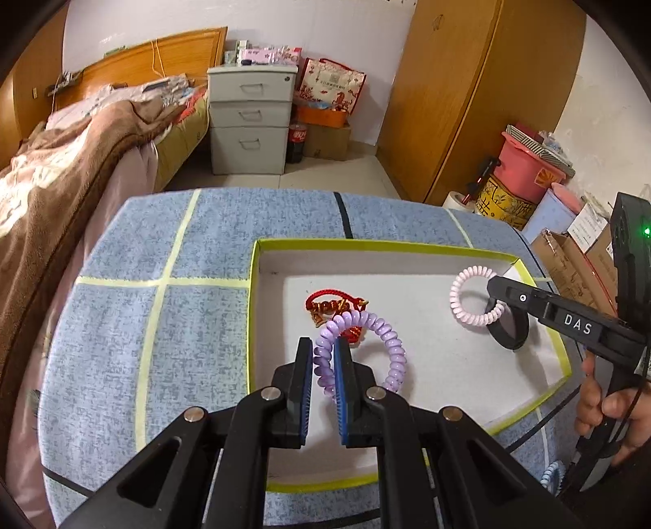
Q: Depth reading at the spot at x=228, y=177 (cm)?
A: Around 113.6 centimeters
Q: What's the spatial distance between the spot at x=303, y=217 and the spot at x=314, y=477 (cm)?
A: Around 20.9 centimeters
Q: From the camera, how far is the spot at x=303, y=217 (cm)?
A: Around 23.2 centimeters
Q: Depth of the spot at x=276, y=203 from the viewer (cm)?
A: Around 24.0 centimeters
